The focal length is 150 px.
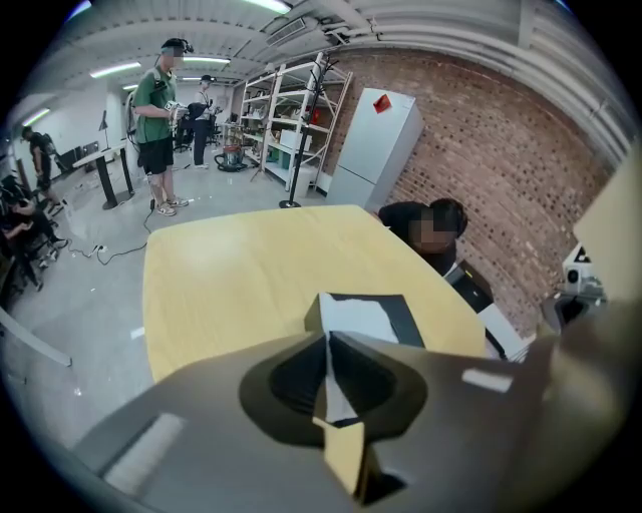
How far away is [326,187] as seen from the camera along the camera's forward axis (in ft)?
8.036

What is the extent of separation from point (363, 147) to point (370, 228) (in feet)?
4.069

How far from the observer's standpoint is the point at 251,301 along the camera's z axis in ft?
0.613

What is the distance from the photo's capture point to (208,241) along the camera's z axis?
0.228m

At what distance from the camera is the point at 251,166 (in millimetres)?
2660

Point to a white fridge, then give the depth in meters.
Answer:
[376, 150], 1.163 meters

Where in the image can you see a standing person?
[155, 120]

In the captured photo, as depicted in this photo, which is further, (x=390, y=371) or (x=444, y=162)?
(x=444, y=162)

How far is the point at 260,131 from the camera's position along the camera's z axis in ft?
8.414

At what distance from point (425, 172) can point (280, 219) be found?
184.1 cm

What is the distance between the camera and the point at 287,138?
6.266ft

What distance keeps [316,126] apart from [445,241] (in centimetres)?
222.9

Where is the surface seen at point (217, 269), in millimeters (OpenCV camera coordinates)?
(-162, 20, 201)

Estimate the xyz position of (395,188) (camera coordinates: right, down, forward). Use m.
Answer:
(0.895, -0.844, 1.705)

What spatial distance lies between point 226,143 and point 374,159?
15.172 feet

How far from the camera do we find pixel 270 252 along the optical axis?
0.258m

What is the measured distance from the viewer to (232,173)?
2262 mm

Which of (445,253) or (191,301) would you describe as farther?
(445,253)

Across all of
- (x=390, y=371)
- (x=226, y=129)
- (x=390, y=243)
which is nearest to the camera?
(x=390, y=371)

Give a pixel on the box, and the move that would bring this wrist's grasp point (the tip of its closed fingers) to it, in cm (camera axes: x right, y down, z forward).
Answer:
(406, 321), offset (8.5, 2.1, 4.1)
